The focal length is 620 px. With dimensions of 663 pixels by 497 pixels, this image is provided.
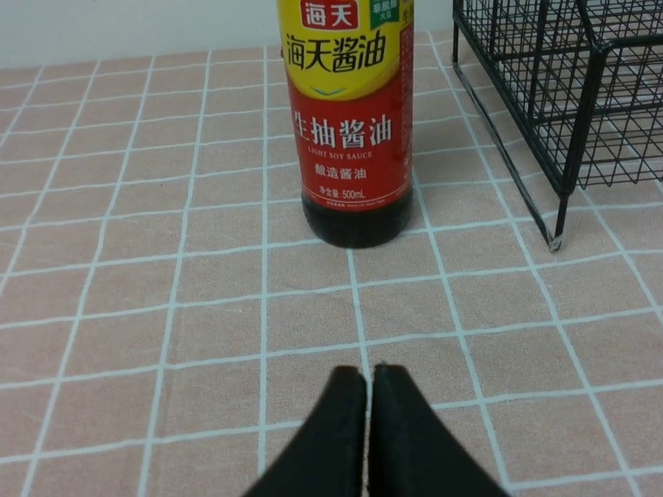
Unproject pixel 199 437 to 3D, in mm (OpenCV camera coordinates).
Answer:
(-61, 87, 291)

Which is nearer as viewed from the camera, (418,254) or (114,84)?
(418,254)

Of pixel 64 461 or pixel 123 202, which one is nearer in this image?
pixel 64 461

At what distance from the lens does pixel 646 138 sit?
0.442 m

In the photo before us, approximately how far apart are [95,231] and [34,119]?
17.3 centimetres

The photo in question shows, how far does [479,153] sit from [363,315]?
0.576ft

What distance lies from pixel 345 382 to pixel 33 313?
305mm

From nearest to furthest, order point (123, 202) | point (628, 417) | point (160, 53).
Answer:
point (628, 417), point (123, 202), point (160, 53)

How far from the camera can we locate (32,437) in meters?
0.298

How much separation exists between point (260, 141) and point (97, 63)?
220mm

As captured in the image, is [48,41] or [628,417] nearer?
[628,417]

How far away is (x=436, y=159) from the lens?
1.467 ft

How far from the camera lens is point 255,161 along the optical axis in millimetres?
461

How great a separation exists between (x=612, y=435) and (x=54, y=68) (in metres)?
0.557

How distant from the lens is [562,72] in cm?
50.3

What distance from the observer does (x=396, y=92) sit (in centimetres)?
31.1

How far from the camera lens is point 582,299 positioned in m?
0.337

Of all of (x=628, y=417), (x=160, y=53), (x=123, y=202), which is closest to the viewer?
(x=628, y=417)

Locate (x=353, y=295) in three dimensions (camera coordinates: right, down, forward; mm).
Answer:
(13, 26, 352)

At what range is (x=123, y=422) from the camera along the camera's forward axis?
30.0 centimetres

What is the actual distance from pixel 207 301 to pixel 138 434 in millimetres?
86

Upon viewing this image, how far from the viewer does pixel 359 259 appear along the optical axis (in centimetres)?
37.3

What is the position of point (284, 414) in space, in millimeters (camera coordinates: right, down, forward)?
(-22, 79, 296)
